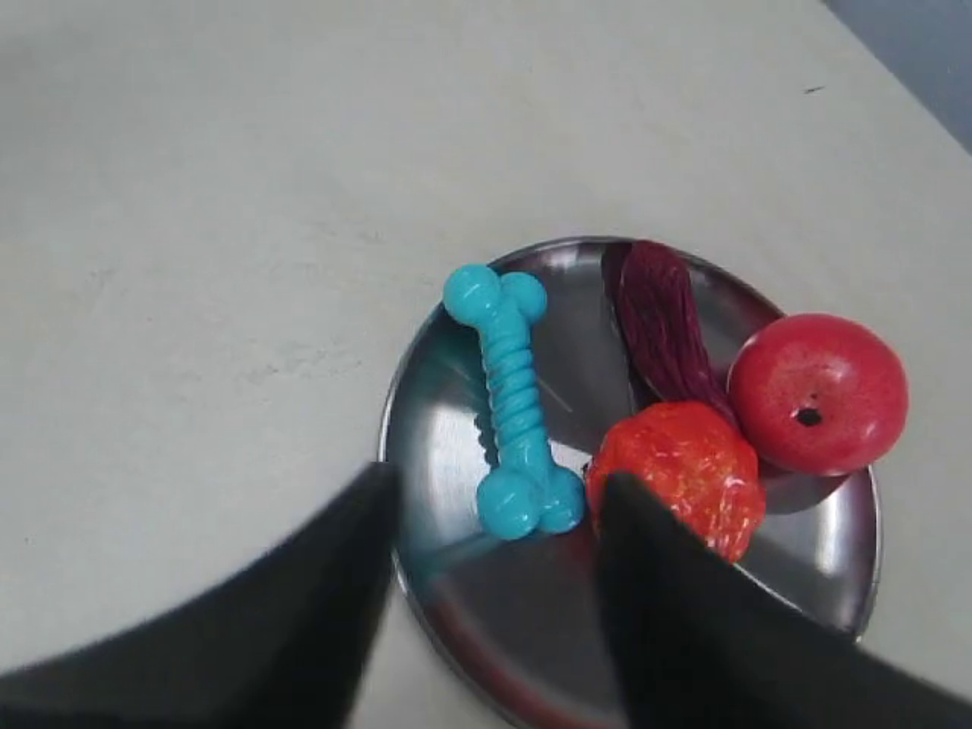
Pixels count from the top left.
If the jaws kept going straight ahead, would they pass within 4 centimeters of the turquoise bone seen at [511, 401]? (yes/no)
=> No.
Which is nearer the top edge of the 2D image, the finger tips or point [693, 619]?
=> The finger tips are nearer the top of the 2D image than point [693, 619].
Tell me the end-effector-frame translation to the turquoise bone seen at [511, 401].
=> It's 1.4 centimeters to the right, 8.2 centimeters down and 22.2 centimeters forward.
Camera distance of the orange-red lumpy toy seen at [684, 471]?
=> Close to 33.2 centimeters.
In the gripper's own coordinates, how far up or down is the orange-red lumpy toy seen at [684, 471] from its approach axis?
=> It's 10.0 centimeters down in the gripper's frame.
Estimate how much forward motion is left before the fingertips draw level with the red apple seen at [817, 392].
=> I'd say 22.2 centimeters.
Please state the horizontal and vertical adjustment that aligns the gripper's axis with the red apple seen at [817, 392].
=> Aligning the claw with the red apple seen at [817, 392] in the tool frame takes 15.9 centimeters to the right and 7.8 centimeters down.
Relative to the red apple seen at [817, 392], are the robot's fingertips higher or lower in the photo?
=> The robot's fingertips are lower in the photo.
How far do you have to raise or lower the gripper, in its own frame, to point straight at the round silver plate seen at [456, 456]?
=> It's 11.4 centimeters down in the gripper's frame.
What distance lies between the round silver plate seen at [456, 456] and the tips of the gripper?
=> approx 25.3 centimeters
